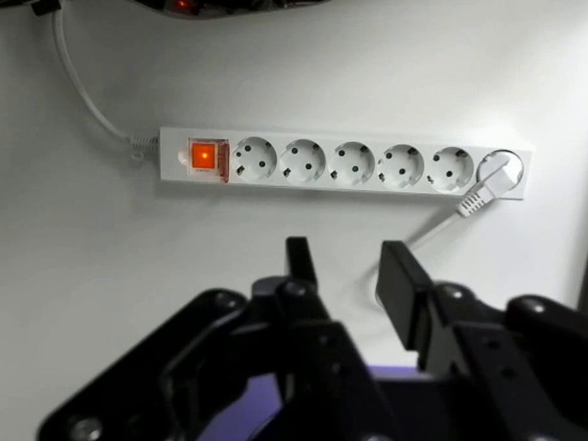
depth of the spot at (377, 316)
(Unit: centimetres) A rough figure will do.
The spot at (377, 316) sits about 51 cm away.
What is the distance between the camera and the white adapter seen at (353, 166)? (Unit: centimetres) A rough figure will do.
About 44 cm from the camera.
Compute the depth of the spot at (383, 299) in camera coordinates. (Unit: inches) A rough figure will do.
Roughly 7 in.
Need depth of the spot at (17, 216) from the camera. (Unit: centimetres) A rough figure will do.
Close to 46 cm.
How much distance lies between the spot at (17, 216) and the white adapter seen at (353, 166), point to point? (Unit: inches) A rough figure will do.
Best guess: 13 in.
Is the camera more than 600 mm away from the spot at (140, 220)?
no
